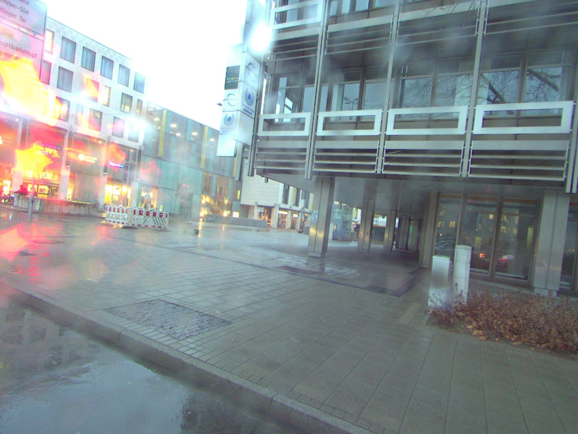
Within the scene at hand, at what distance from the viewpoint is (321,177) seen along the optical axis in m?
14.4

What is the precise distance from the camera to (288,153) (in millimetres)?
13409

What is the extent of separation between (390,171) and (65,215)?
22081 millimetres

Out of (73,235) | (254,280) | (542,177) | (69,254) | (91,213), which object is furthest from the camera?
(91,213)

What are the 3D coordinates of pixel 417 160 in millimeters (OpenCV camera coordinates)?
(4354, -1833, 12405)

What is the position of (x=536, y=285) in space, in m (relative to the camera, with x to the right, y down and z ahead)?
(7.47, 2.00, 11.03)

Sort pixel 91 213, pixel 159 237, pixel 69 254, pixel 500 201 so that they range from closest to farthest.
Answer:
pixel 69 254
pixel 500 201
pixel 159 237
pixel 91 213

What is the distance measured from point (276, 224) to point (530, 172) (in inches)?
2559

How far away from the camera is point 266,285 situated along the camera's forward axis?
24.5 ft

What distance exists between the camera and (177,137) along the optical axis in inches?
2477

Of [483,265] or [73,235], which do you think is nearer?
[73,235]

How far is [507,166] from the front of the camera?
10.3m

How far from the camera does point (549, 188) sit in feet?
36.4

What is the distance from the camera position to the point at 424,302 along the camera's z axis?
7.74 meters

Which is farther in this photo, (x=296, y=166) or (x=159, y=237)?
(x=159, y=237)

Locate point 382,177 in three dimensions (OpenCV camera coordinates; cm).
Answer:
(333, -134, 1288)

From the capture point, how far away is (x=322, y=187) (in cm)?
1428

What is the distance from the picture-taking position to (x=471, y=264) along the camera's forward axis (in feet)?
24.1

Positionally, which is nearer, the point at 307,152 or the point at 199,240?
the point at 307,152

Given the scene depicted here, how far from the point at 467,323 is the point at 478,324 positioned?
25 cm

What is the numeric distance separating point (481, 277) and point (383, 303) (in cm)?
834

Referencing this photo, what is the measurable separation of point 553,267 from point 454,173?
3.94 metres

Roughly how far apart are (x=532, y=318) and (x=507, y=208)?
12.1 m
